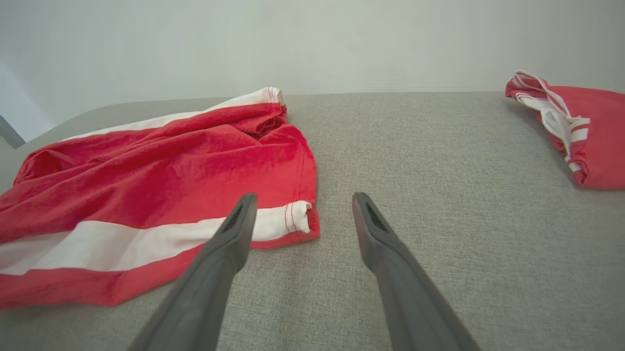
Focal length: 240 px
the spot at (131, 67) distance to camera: 66.9 cm
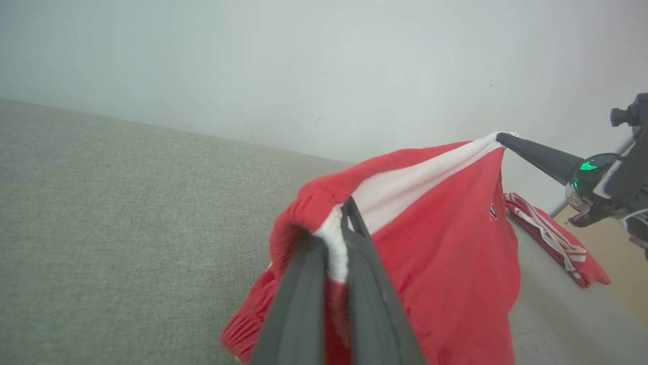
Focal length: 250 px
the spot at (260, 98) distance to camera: 44.6 cm
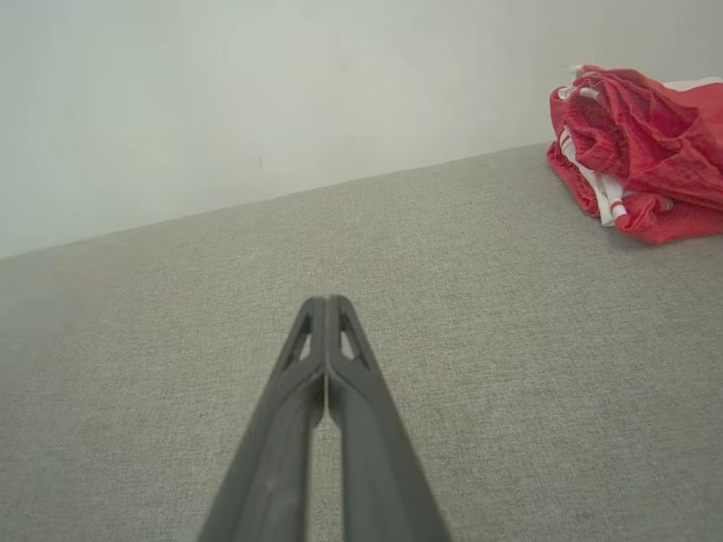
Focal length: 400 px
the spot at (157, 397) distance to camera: 23.1 cm
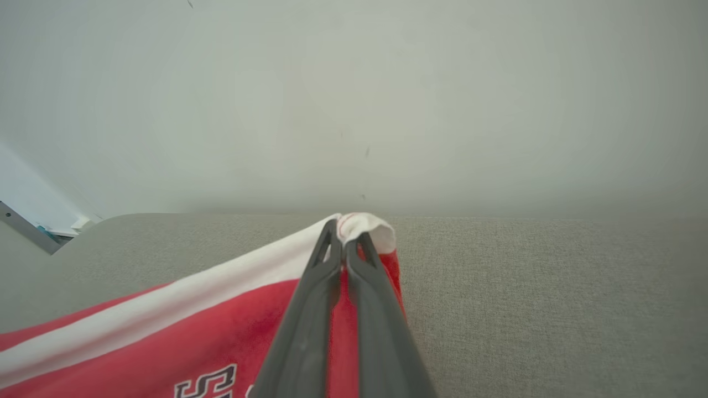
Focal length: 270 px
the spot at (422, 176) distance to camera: 40.5 cm
